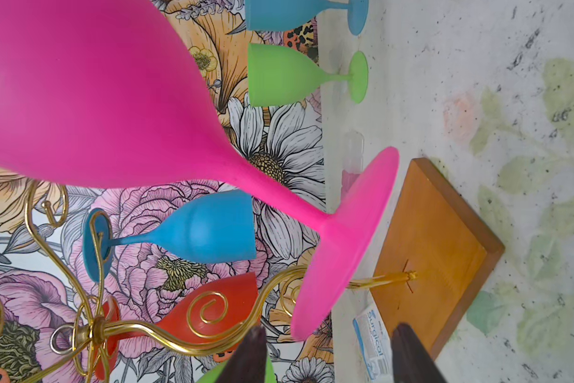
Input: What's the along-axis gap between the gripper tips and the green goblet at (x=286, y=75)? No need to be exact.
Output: Measured along the approach axis, the fingertips are short of the green goblet at (x=286, y=75) by 0.37 meters.
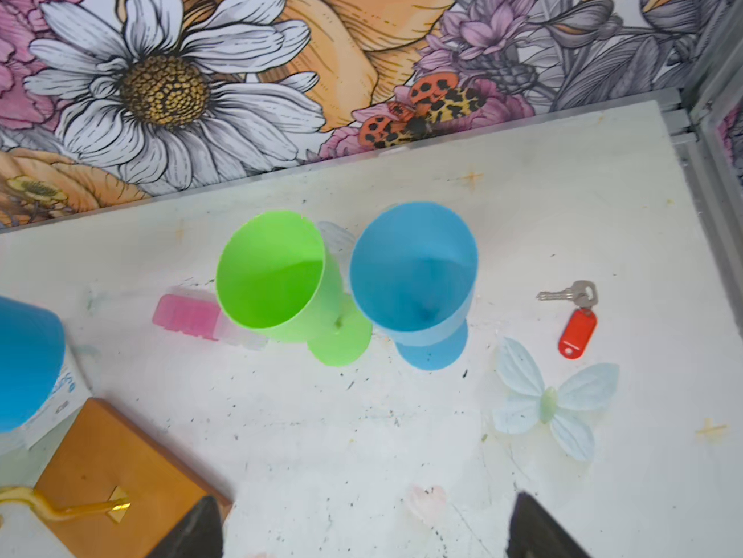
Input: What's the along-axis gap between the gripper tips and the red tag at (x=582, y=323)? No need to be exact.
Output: Measured along the approach axis, the fingertips are short of the red tag at (x=582, y=323) by 0.25 meters.
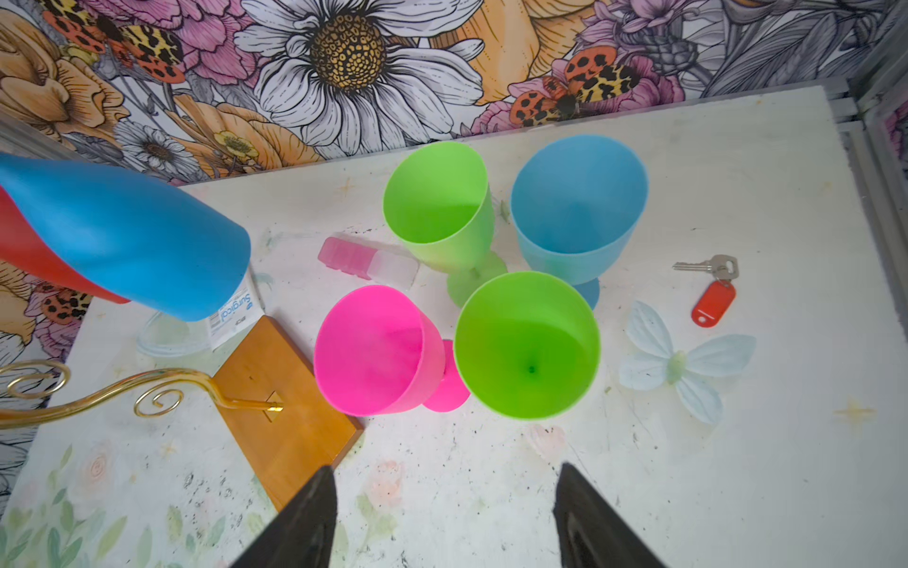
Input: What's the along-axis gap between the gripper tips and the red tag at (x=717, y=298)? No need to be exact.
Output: Measured along the approach axis, the fingertips are short of the red tag at (x=717, y=298) by 0.21 meters.
